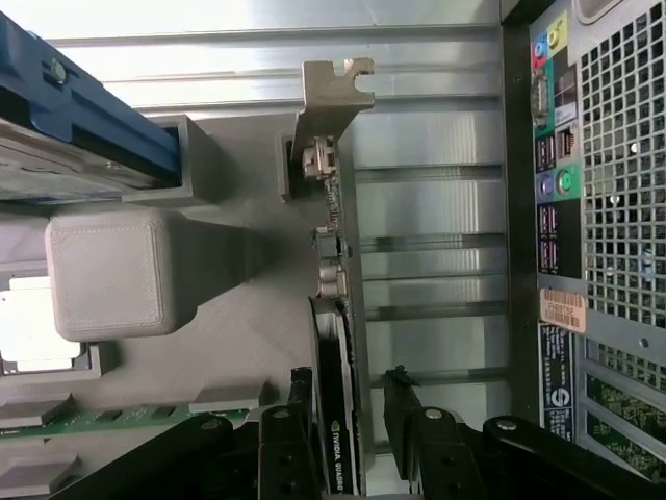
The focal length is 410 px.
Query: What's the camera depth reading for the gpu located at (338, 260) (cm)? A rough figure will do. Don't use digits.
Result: Sixteen centimetres
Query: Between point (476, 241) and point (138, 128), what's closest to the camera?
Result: Point (138, 128)
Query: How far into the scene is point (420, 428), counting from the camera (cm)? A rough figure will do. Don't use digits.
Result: Ten centimetres
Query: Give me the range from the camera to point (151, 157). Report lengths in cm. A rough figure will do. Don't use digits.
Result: Sixteen centimetres
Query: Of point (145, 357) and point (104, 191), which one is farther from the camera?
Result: Point (145, 357)
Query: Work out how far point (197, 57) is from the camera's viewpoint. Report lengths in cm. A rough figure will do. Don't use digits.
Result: Twenty-three centimetres
